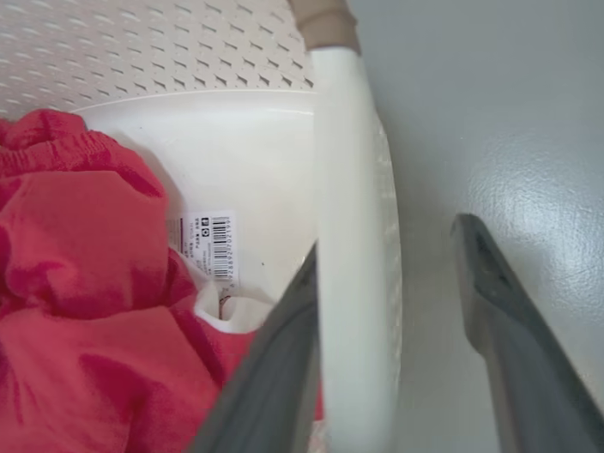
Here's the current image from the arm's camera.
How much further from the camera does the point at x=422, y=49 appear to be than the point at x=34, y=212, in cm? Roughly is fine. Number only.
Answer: 3
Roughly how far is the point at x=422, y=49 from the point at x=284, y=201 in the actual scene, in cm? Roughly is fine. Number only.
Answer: 11
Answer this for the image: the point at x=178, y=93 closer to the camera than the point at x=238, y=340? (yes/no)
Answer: No.
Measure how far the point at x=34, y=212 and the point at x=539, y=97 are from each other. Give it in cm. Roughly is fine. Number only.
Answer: 22
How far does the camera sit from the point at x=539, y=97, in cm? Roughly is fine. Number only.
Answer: 19
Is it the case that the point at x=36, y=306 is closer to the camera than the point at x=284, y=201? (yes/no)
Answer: Yes.
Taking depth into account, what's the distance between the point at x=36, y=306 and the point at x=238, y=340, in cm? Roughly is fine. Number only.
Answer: 7
